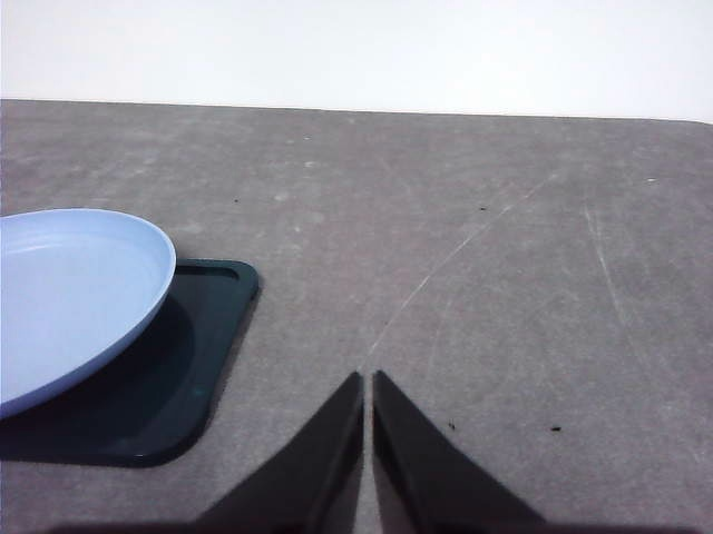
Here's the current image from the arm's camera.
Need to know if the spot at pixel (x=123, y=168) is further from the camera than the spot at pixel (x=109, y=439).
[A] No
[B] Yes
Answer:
[B] Yes
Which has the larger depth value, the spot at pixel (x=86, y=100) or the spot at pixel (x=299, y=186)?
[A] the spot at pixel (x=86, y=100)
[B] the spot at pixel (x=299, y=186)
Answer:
[A] the spot at pixel (x=86, y=100)
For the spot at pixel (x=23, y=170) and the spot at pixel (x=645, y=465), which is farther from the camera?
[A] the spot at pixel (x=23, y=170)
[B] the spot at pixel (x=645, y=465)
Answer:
[A] the spot at pixel (x=23, y=170)
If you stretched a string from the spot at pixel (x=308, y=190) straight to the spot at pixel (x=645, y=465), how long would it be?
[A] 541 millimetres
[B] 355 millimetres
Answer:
[B] 355 millimetres
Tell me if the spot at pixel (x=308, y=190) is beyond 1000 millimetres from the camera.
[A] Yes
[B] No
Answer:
[B] No
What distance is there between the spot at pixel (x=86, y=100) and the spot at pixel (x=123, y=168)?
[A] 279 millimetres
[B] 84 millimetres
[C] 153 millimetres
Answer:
[A] 279 millimetres
